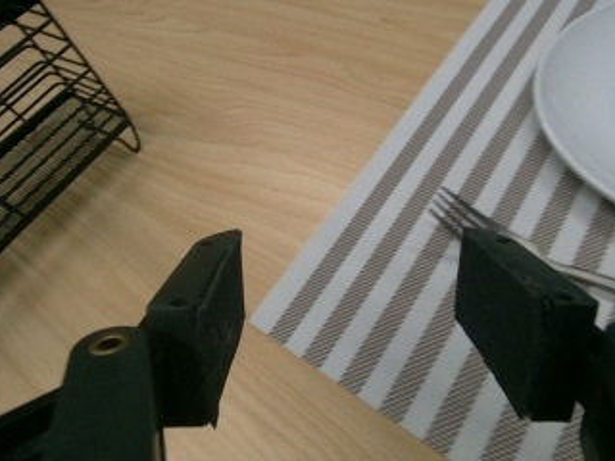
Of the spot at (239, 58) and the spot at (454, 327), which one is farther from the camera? the spot at (239, 58)
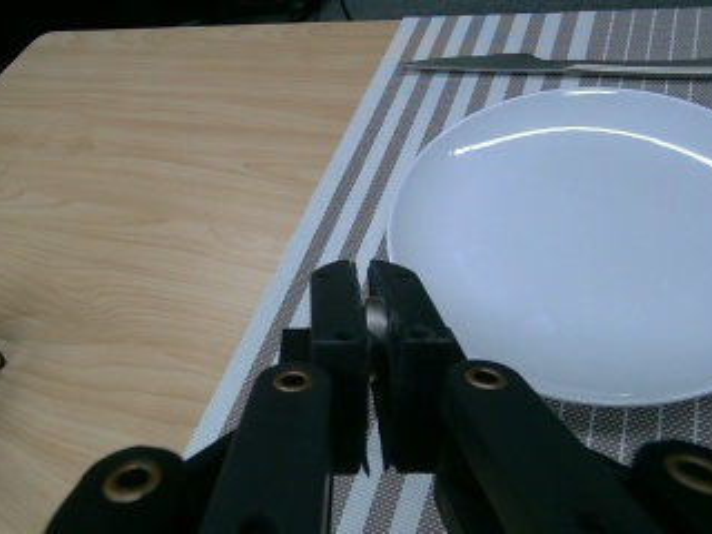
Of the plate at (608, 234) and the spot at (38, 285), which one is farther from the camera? the spot at (38, 285)
